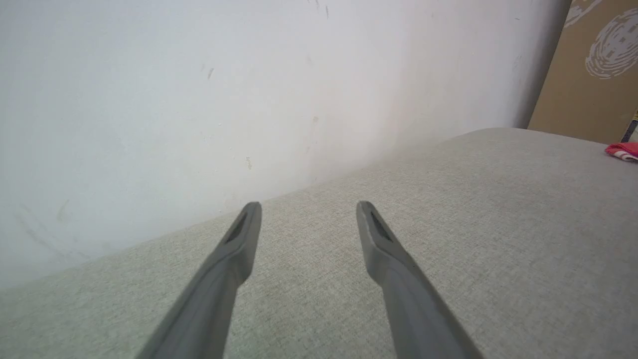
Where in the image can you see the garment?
(623, 150)

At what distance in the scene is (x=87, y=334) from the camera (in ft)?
0.467

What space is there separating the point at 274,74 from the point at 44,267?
0.372m

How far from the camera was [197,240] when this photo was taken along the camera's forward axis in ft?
0.725

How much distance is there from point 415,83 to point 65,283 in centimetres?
58.7

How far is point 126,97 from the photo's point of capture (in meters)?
0.266

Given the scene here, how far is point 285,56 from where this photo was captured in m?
0.346

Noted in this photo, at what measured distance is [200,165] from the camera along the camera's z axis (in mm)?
336

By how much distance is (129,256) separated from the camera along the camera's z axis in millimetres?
211

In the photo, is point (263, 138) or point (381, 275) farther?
point (263, 138)

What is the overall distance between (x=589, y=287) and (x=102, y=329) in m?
0.295

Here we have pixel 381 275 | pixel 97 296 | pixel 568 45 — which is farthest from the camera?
pixel 568 45

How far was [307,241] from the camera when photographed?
0.198m

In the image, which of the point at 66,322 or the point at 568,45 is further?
the point at 568,45

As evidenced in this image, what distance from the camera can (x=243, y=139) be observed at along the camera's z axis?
0.356 m

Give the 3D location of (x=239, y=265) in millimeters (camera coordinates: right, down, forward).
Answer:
(-24, 29, 76)

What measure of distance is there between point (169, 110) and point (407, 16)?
16.80 inches

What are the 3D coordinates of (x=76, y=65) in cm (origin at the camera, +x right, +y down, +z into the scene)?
(-24.0, -10.8, 23.3)
